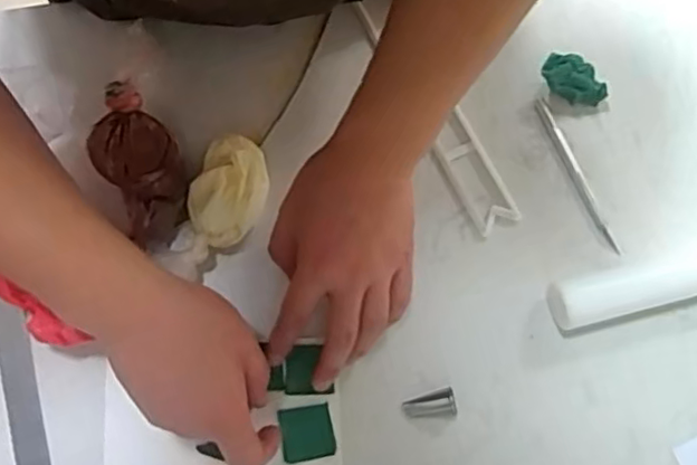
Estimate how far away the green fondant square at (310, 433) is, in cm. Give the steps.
Edge pixels: (303, 405), (312, 460)
Physical size parallel to the image plane ≈ 4.0 cm
Size in the image = sqrt((312 - 303)^2 + (460 - 405)^2) = 56 px
Focal length ≈ 680 px
Distance from the camera = focal length * physical size / size in the image = 680 * 4.0 / 56 = 48.6 cm
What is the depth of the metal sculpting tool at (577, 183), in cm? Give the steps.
Edge pixels: (537, 97), (616, 253)
Physical size parallel to the image plane ≈ 13.9 cm
Size in the image = sqrt((616 - 537)^2 + (253 - 97)^2) = 175 px
Distance from the camera = focal length * physical size / size in the image = 680 * 13.9 / 175 = 54.0 cm
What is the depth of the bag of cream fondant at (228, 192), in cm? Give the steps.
Edge pixels: (227, 135), (227, 249)
Physical size parallel to the image plane ≈ 8.6 cm
Size in the image = 249 - 135 = 114 px
Distance from the camera = focal length * physical size / size in the image = 680 * 8.6 / 114 = 51.3 cm
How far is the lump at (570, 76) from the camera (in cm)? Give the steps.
Edge pixels: (544, 61), (605, 98)
Physical size parallel to the image plane ≈ 5.8 cm
Size in the image = sqrt((605 - 544)^2 + (98 - 61)^2) = 71 px
Distance from the camera = focal length * physical size / size in the image = 680 * 5.8 / 71 = 55.5 cm
